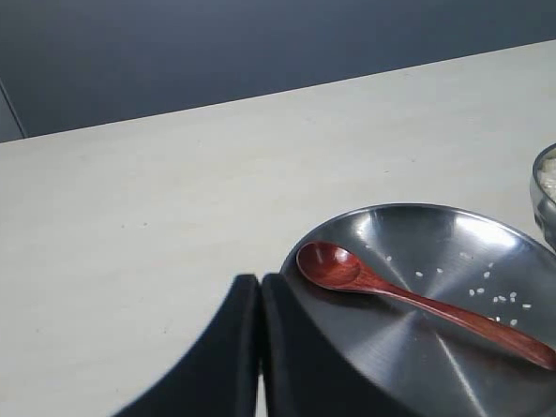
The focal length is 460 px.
The fingertips would draw level with the wooden spoon at (419, 302) after a forward move of 16.5 centimeters.
The axial distance from the jaws to the flat metal plate at (425, 357) is 13.7 centimeters.
To be in line with the wooden spoon at (419, 302), the fingertips should slide 11.0 centimeters to the right.
Compared with the jaws, the flat metal plate at (425, 357) is off to the right.
